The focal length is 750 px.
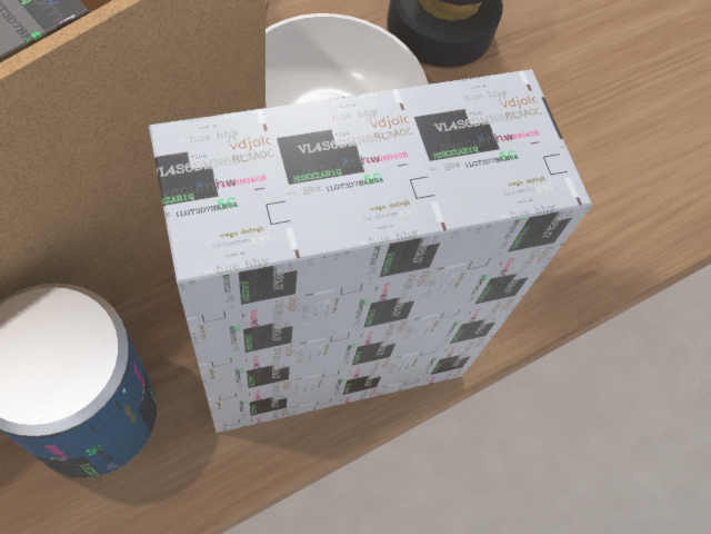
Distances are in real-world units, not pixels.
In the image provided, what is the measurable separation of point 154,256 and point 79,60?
18.2 cm

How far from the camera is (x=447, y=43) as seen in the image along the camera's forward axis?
558 mm

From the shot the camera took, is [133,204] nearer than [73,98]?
No

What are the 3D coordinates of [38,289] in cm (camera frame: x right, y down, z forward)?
(-15.1, 1.1, 35.7)

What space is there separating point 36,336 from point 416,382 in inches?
8.63

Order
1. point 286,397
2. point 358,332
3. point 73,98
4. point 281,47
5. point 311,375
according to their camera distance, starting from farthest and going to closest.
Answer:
point 281,47, point 286,397, point 311,375, point 358,332, point 73,98

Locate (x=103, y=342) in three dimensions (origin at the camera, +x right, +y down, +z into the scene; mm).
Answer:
(-117, 35, 350)

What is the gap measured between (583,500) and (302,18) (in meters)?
1.097

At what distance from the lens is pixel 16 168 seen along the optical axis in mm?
315

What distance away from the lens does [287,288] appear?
0.281 meters

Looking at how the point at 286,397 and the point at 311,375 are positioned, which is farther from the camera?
the point at 286,397

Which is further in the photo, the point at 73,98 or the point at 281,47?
the point at 281,47

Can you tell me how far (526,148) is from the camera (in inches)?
11.52

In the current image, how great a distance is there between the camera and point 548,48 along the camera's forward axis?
606 millimetres

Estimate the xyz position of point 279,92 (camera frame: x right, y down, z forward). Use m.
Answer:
(-0.056, -0.127, 0.551)

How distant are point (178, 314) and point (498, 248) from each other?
24.7cm

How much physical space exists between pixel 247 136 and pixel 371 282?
74 mm

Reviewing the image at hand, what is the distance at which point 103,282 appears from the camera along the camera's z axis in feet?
1.441

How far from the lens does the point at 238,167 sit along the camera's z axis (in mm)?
275

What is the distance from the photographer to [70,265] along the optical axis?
400 millimetres

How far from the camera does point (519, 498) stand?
4.381ft

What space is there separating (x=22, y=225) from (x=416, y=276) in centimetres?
18.4

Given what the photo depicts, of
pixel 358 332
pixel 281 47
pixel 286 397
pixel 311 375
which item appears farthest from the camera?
pixel 281 47
